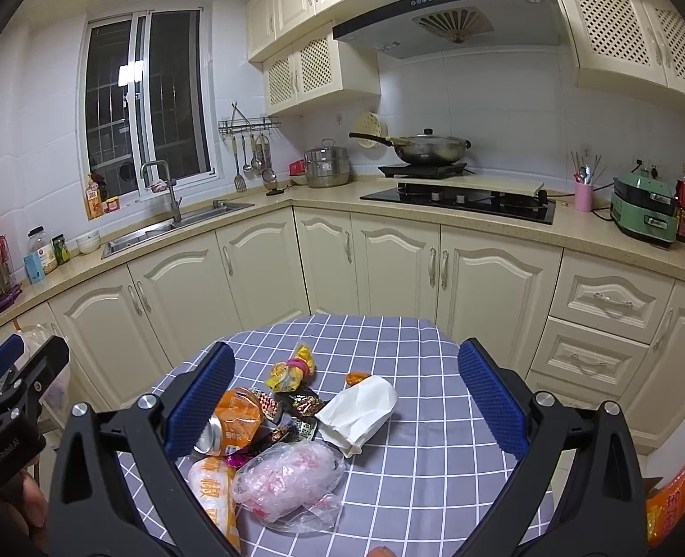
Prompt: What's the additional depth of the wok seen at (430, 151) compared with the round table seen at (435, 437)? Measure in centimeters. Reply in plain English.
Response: Along the optical axis, the wok seen at (430, 151) is offset behind the round table seen at (435, 437) by 72.0 cm.

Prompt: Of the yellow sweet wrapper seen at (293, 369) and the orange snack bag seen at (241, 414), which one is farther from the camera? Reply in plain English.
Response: Checking the orange snack bag seen at (241, 414) against the yellow sweet wrapper seen at (293, 369), the farther from the camera turns out to be the yellow sweet wrapper.

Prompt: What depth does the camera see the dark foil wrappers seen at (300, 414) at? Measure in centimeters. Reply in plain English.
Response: The camera is separated from the dark foil wrappers seen at (300, 414) by 30.5 cm.

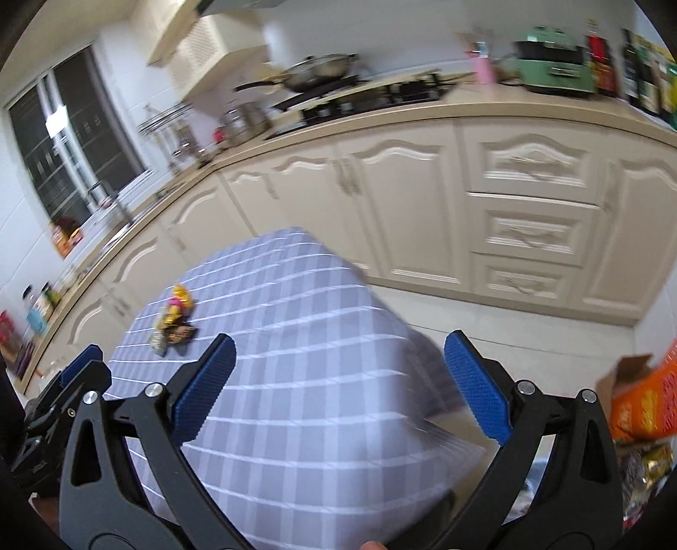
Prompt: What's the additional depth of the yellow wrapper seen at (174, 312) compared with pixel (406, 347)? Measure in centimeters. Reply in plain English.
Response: Along the optical axis, the yellow wrapper seen at (174, 312) is offset behind pixel (406, 347) by 11.3 cm.

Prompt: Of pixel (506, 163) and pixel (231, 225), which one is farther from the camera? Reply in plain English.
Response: Checking pixel (231, 225) against pixel (506, 163), the farther from the camera turns out to be pixel (231, 225).

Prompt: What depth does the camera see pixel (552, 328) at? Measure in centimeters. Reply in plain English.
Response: The camera is separated from pixel (552, 328) by 73.9 cm.

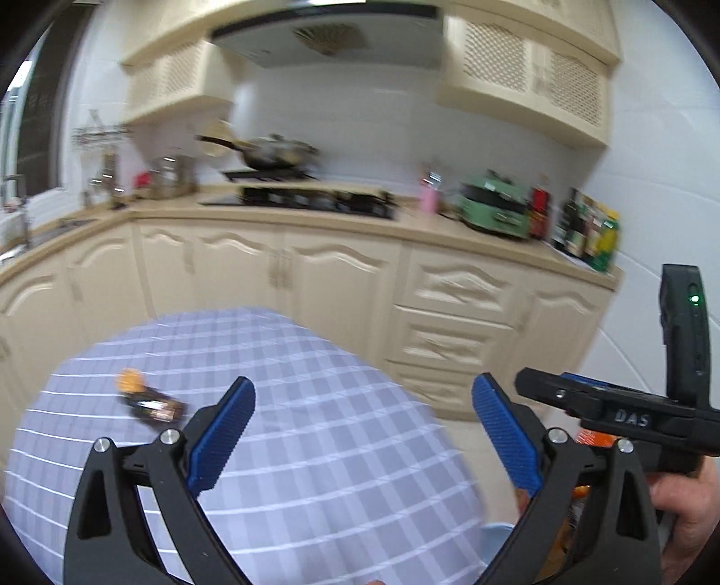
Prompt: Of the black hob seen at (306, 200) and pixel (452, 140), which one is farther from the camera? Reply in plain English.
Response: Checking pixel (452, 140) against the black hob seen at (306, 200), the farther from the camera turns out to be pixel (452, 140).

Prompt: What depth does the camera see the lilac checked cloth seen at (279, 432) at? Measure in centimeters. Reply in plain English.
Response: The camera is separated from the lilac checked cloth seen at (279, 432) by 24.7 cm.

